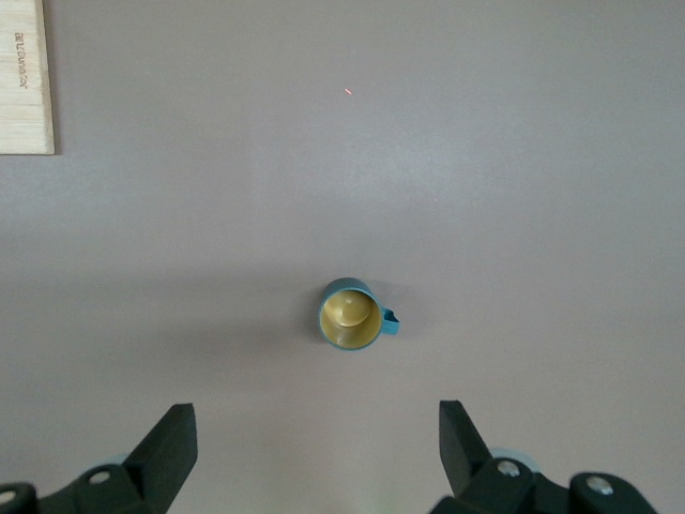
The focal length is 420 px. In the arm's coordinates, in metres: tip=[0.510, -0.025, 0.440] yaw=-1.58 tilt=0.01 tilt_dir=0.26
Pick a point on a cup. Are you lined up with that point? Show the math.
Cup: at (349, 317)
Going straight down, the gripper lands at: (335, 268)
Error right in the image: about 0.019 m
Error up in the image: about -0.070 m
Image right, in the arm's axes = (cos(yaw), sin(yaw)) = (cos(-1.58), sin(-1.58)) = (-0.009, -1.000)
Image up, in the arm's axes = (-sin(yaw), cos(yaw)) = (1.000, -0.009)
Move = error right * image right + error up * image up = 0.019 * (-0.009, -1.000) + (-0.070) * (1.000, -0.009) = (-0.070, -0.018) m
New position = tip + move = (0.510, -0.025) + (-0.070, -0.018) = (0.440, -0.043) m
Length of the move = sqrt((-0.070)^2 + (-0.018)^2) = 0.072 m
Lined up (within 0.02 m)? 0.072 >= 0.02, so no
